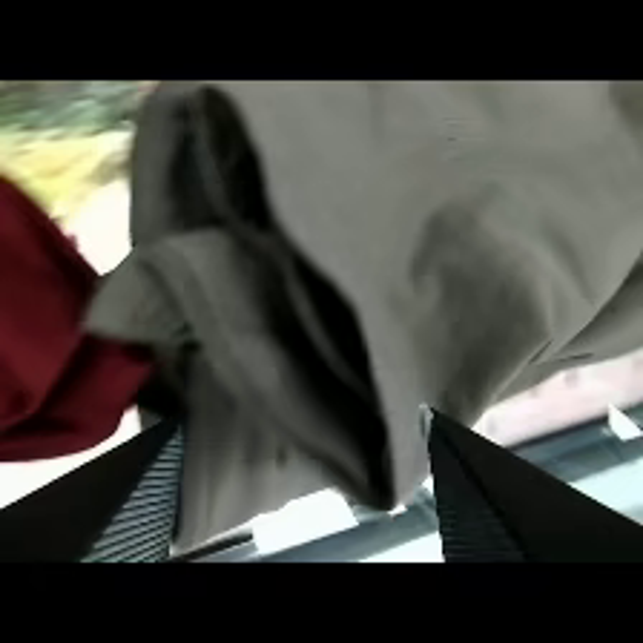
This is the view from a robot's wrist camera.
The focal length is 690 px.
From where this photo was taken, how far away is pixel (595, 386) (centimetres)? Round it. 41
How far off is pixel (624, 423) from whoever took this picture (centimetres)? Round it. 42
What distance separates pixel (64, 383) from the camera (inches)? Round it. 10
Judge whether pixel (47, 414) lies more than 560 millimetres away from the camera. No
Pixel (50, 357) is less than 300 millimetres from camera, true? Yes
